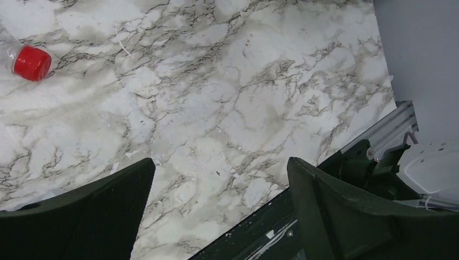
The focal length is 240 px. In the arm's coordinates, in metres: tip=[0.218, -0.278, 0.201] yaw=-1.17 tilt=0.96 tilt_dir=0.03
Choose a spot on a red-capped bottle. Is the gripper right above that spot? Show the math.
Red-capped bottle: at (24, 59)
Going straight down, the gripper lands at: (159, 146)
Gap right in the picture ~ -0.132 m
Gap up in the picture ~ 0.088 m
Picture right, in the arm's axes = (cos(yaw), sin(yaw)) = (cos(-1.17), sin(-1.17)) = (0.390, -0.921)
Picture up, in the arm's axes = (-sin(yaw), cos(yaw)) = (0.921, 0.390)
Move = gap right * picture right + gap up * picture up = -0.132 * (0.390, -0.921) + 0.088 * (0.921, 0.390) = (0.030, 0.156) m
Target = tip + move = (0.218, -0.278) + (0.030, 0.156) = (0.248, -0.122) m
Distance to move = sqrt(0.030**2 + 0.156**2) = 0.159 m
Lined up (within 0.02 m)? 0.159 >= 0.02, so no
